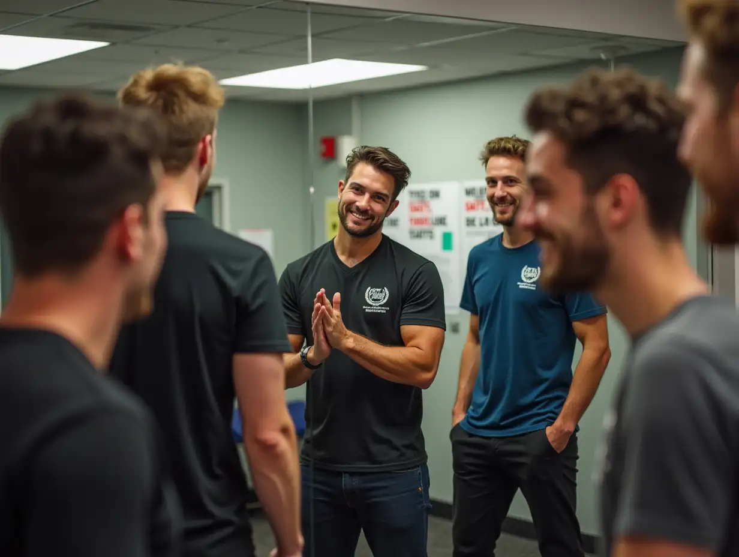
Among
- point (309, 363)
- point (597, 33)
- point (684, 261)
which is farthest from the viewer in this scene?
point (597, 33)

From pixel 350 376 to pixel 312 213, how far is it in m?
0.53

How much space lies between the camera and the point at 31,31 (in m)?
2.78

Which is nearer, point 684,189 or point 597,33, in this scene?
point 684,189

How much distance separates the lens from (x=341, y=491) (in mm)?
2738

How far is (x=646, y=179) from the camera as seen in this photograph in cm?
126

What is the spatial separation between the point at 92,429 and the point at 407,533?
75.7 inches

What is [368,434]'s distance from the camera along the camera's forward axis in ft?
9.00

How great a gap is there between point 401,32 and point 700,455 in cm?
251

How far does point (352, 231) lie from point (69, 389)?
1994 mm

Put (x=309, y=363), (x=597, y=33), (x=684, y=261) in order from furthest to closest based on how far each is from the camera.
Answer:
1. (x=597, y=33)
2. (x=309, y=363)
3. (x=684, y=261)

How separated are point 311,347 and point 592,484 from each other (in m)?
1.47

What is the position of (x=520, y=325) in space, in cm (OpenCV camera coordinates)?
(47, 15, 306)

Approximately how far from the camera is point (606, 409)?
367 cm

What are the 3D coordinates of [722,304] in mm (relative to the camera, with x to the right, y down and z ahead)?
(395, 29, 1112)

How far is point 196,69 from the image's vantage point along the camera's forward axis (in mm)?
1772

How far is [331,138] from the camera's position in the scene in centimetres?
308

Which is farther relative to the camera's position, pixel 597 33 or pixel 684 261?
pixel 597 33

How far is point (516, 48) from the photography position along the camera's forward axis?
140 inches

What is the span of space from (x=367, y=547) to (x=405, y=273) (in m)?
0.78

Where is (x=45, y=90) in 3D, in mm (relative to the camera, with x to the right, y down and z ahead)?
(-908, -526, 2779)

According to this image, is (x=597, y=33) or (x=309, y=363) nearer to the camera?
(x=309, y=363)

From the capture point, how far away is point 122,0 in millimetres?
2754
